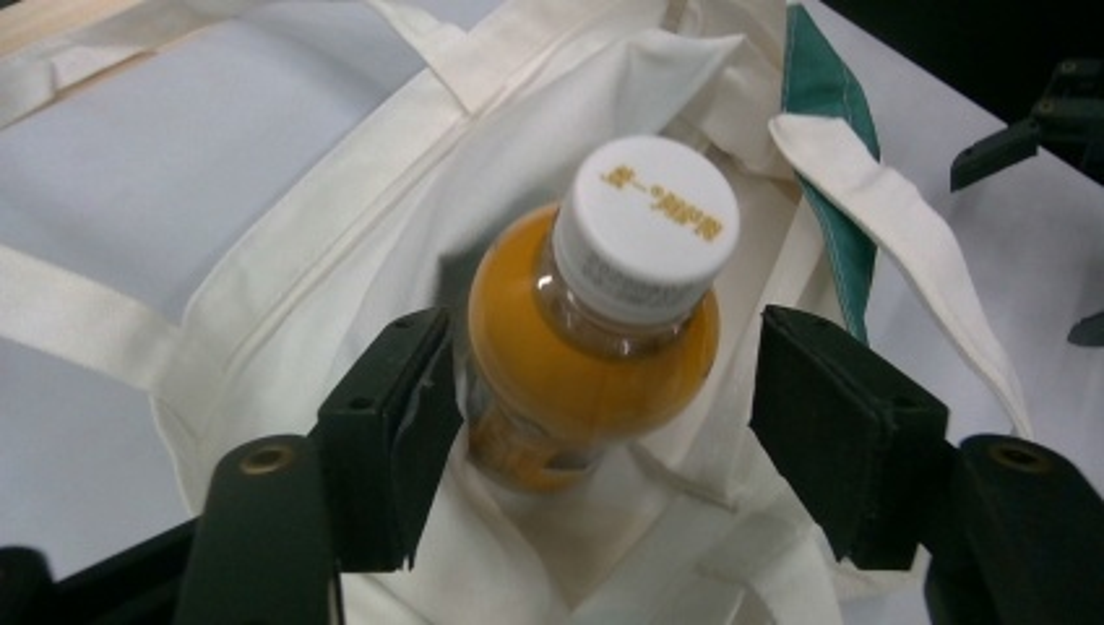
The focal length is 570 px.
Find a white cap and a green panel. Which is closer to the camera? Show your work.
White cap: pixel (647, 222), depth ≈ 9.2 cm
Green panel: pixel (824, 79), depth ≈ 22.2 cm
Comparison: 9.2 < 22.2
Answer: white cap
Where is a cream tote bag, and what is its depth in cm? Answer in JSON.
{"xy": [391, 167], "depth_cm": 24.5}
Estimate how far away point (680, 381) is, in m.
0.117
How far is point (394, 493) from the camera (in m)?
0.073
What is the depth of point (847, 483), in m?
0.075
